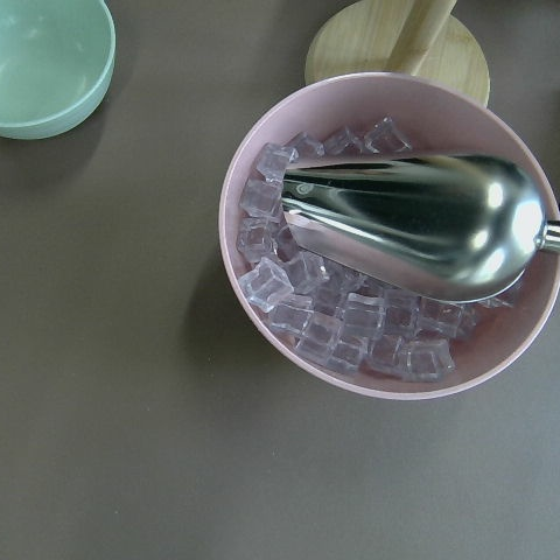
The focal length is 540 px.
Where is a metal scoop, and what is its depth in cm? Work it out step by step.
Location: (449, 228)
Edges: (444, 155), (444, 299)
Apparent size = 299 - 155 = 144 px
True size ~ 8.2 cm
Distance from the camera = focal length * true size / apparent size = 540 * 8.2 / 144 = 30.8 cm
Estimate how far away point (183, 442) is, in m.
0.366
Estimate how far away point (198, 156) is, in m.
0.421
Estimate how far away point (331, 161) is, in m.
0.331
